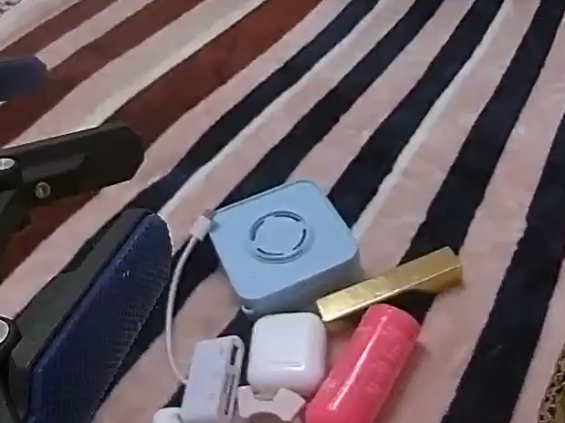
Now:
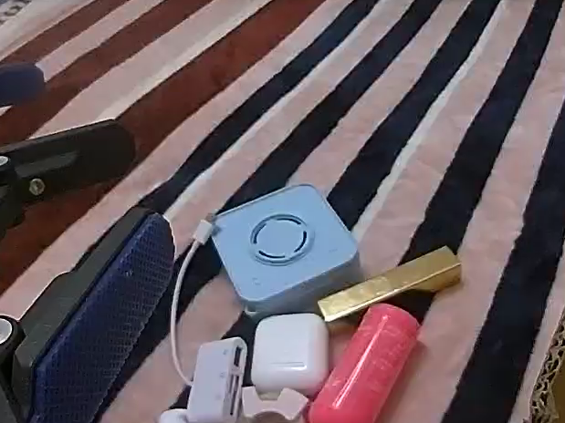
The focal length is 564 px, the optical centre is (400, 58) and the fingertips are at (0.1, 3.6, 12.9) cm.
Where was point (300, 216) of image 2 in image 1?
[300, 213]
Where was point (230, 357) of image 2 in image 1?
[226, 356]
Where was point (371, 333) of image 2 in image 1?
[369, 334]
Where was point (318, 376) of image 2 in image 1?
[315, 376]
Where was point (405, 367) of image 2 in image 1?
[403, 369]
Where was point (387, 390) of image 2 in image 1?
[385, 392]
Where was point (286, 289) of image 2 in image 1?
[284, 287]
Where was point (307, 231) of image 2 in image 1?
[306, 228]
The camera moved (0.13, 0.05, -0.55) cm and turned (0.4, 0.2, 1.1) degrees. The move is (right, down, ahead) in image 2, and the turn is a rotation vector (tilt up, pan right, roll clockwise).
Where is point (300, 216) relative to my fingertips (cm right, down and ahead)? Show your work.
Same point in image 1: (300, 213)
Lens distortion: small
With the camera's turn undone = (300, 213) rotated by (-0.4, -0.2, -1.1) degrees = (301, 219)
Shift in y = 219 - 216 = 3 px, too small to triangulate
Depth ≈ 34.7 cm
Right of the camera ≈ -6.4 cm
Down from the camera ≈ 10.1 cm
Offset = (right, down, depth) - fingertips = (-6.4, 10.1, 34.7) - (0.1, 3.6, 12.9) = (-6.5, 6.5, 21.8) cm
Between the fingers? no
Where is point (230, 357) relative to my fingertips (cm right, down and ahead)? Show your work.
Same point in image 1: (226, 356)
Lens distortion: too large to triangulate
Depth ≈ 26.1 cm
Right of the camera ≈ -9.1 cm
Down from the camera ≈ 16.0 cm
Offset = (right, down, depth) - fingertips = (-9.1, 16.0, 26.1) - (0.1, 3.6, 12.9) = (-9.2, 12.4, 13.2) cm
Between the fingers? no
